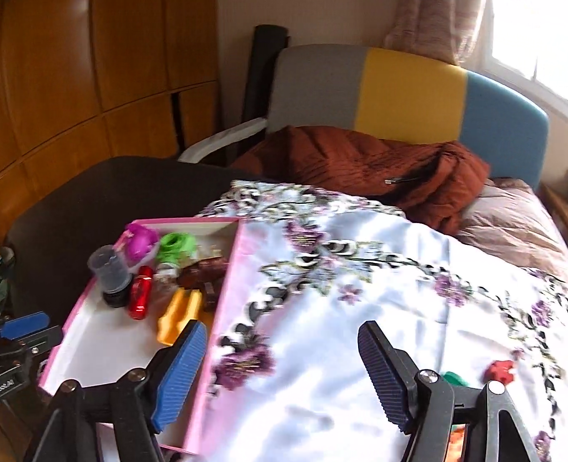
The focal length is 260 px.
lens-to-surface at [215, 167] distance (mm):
599
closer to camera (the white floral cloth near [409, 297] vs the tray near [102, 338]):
tray
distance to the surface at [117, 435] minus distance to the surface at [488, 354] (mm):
-175
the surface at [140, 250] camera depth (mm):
323
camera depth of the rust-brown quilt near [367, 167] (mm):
659
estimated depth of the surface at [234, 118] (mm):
1433
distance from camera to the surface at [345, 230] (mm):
389
